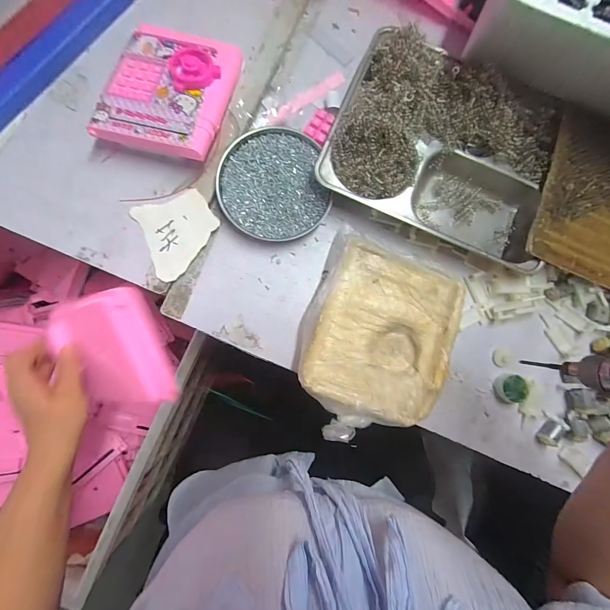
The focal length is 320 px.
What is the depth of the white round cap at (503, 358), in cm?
39.3
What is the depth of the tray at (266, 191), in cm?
38.3
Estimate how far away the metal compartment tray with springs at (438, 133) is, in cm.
37.5
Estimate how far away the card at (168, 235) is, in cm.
38.0
